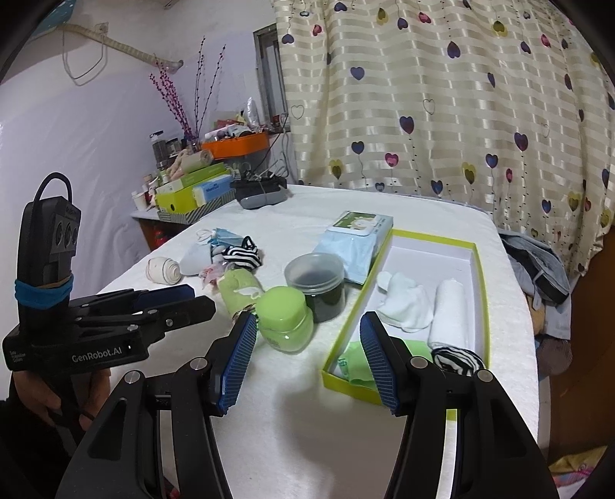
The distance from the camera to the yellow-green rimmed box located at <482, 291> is 9.3 inches.
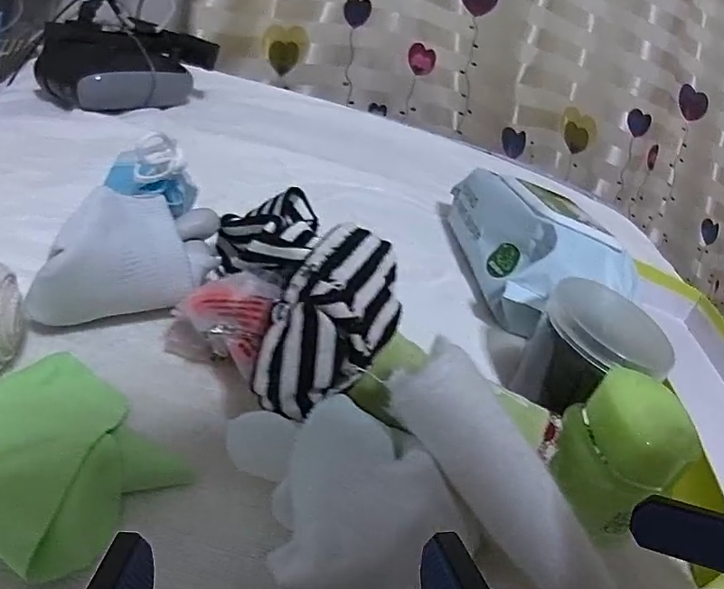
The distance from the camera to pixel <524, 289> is 11.7 inches.
